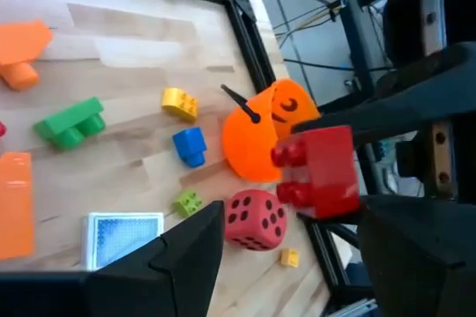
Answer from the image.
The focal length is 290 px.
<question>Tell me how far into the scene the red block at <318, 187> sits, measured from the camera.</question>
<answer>10.2 cm.</answer>
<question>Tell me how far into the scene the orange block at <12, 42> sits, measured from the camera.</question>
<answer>28.0 cm.</answer>
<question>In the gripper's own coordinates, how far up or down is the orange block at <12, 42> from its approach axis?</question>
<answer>Up by 7.0 cm.</answer>
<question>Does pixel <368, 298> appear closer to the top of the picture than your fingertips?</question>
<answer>No.</answer>
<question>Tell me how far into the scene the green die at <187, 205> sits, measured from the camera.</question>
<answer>41.2 cm.</answer>
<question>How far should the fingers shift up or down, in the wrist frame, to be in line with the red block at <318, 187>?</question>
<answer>Up by 1.2 cm.</answer>
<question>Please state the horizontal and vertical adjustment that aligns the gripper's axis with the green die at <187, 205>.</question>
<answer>Left by 12.1 cm, down by 14.5 cm.</answer>
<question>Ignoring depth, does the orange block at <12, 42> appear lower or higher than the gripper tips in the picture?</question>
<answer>Higher.</answer>
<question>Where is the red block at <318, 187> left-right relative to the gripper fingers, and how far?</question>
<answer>Right by 1.0 cm.</answer>
